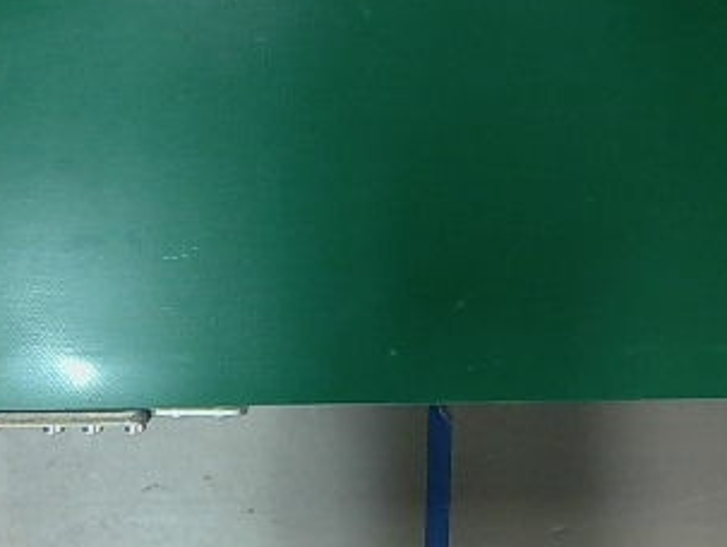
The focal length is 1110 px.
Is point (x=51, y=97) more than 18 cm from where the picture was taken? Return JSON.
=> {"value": true}
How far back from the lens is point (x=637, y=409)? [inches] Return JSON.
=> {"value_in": 18.1}
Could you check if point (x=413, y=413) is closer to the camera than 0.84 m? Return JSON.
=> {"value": true}
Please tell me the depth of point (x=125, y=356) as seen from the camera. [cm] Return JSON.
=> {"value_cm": 38.1}
